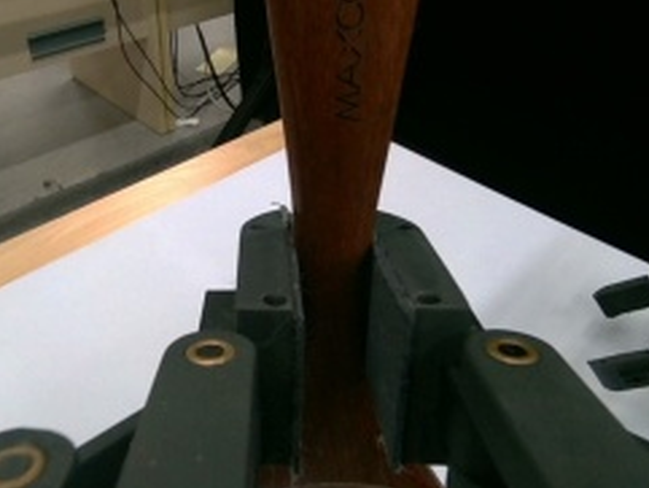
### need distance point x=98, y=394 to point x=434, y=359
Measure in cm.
Approximately 35.9 centimeters.

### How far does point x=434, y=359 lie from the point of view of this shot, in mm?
Approximately 79 millimeters.

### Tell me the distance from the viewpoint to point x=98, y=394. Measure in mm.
Approximately 385 millimeters.

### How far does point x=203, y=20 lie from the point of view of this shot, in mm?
Approximately 1936 millimeters.

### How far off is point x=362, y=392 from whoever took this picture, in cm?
Approximately 10.1 centimeters.

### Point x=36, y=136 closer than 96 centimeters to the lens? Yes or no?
No.

